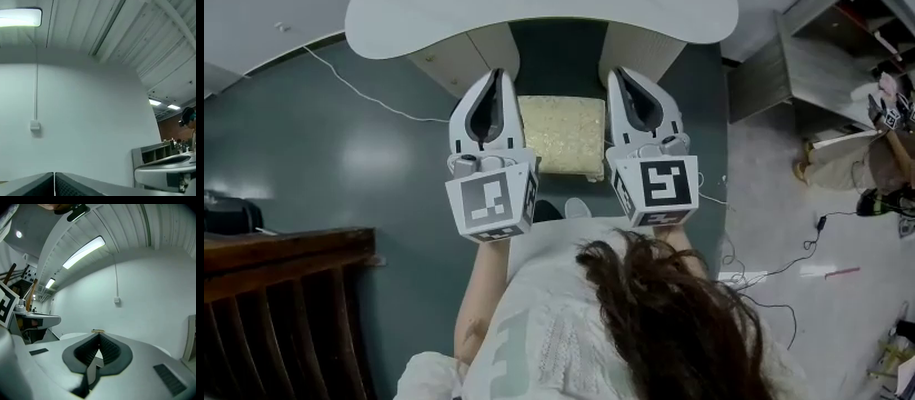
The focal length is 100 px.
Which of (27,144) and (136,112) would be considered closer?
(27,144)

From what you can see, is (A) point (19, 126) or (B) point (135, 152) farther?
(B) point (135, 152)

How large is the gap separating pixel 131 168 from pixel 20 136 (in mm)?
1227

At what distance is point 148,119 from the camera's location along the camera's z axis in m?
1.598

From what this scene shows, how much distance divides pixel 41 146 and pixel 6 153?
29.9 centimetres

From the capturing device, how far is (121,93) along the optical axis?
1.503 m

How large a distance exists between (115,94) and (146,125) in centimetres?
65.5

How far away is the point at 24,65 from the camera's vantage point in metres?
0.944

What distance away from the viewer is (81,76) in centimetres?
127.3

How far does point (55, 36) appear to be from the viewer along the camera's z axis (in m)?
1.405

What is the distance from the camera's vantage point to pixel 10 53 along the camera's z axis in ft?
3.080

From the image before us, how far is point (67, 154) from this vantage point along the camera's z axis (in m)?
0.745

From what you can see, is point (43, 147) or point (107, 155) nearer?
point (43, 147)

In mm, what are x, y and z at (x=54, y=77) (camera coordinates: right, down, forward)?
(-454, -246, 1062)

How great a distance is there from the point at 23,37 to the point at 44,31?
31.6cm

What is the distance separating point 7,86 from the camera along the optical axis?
2.394 feet

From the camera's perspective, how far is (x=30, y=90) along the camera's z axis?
33.16 inches

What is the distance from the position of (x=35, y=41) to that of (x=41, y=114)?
115.6 centimetres

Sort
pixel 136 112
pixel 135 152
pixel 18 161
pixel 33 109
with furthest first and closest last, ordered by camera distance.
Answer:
pixel 136 112 > pixel 135 152 > pixel 33 109 > pixel 18 161

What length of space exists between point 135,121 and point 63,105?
0.979 metres

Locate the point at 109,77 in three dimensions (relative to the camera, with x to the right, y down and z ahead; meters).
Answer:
(0.174, -0.293, 1.554)

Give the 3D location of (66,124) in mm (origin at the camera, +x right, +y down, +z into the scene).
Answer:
(-275, 233, 871)

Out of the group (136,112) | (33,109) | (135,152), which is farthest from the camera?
(136,112)
